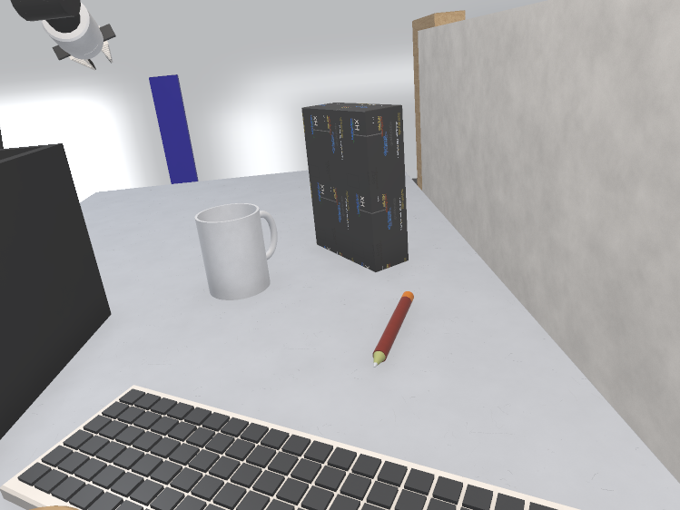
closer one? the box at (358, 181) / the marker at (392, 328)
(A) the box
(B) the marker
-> B
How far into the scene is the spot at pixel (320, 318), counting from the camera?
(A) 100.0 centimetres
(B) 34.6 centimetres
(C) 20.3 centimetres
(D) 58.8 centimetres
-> D
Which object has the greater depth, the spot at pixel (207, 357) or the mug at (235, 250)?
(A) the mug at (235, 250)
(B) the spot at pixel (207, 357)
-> A
